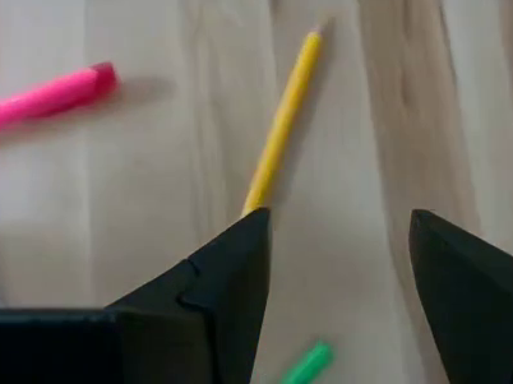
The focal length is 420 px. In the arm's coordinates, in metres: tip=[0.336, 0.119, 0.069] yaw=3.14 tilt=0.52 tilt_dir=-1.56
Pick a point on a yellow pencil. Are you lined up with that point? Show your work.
Yellow pencil: at (312, 46)
Spot straight below the gripper: (334, 231)
Gap right in the image ≈ -0.010 m
Gap up in the image ≈ 0.088 m
Image right, in the arm's axes = (cos(yaw), sin(yaw)) = (cos(3.14), sin(3.14)) = (-1.000, 0.002)
Image up, in the arm's axes = (-sin(yaw), cos(yaw)) = (-0.002, -1.000)
Move = gap right × image right + gap up × image up = -0.010 × (-1.000, 0.002) + 0.088 × (-0.002, -1.000) = (0.010, -0.088) m
Goal = tip + move = (0.336, 0.119) + (0.010, -0.088) = (0.346, 0.031) m
Length of the move = √(0.010² + (-0.088)²) = 0.089 m
Lined up (within 0.02 m)? 0.089 ≥ 0.02, so no
